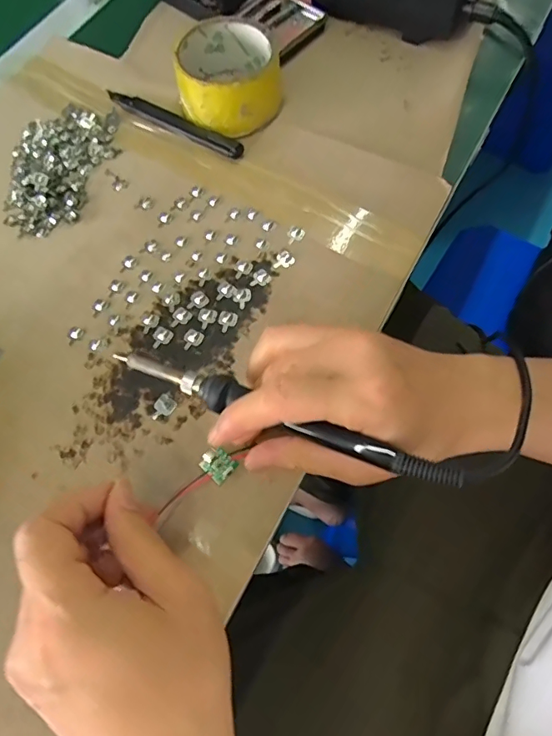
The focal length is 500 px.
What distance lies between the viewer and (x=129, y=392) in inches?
13.06

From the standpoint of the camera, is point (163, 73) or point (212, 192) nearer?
point (212, 192)

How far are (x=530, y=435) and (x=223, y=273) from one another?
9.14 inches

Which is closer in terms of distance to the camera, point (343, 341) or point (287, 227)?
point (343, 341)

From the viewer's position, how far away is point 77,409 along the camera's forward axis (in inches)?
12.90

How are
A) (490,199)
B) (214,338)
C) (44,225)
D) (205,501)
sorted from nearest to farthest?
(205,501) → (214,338) → (44,225) → (490,199)

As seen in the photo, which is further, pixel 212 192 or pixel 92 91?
pixel 92 91

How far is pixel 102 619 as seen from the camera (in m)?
0.188

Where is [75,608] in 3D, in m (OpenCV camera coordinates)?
(-0.075, 0.090, 0.186)

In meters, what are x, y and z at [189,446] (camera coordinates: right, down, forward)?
(-0.055, 0.050, 0.316)

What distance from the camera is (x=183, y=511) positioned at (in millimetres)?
300

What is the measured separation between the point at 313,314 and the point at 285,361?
0.297ft

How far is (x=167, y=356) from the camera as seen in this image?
0.341 m

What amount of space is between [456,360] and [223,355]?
151 mm

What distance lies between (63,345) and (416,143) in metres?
0.318

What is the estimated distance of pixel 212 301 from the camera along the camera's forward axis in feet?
1.177

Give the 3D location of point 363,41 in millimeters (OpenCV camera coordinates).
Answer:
(83, -310, 473)

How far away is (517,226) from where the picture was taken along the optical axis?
144.8 centimetres

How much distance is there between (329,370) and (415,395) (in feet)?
0.148

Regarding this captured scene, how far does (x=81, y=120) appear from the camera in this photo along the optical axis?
16.84 inches

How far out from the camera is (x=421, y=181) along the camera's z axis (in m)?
0.392

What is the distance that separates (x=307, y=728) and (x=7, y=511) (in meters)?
0.258

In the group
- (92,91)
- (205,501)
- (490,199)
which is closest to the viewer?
(205,501)
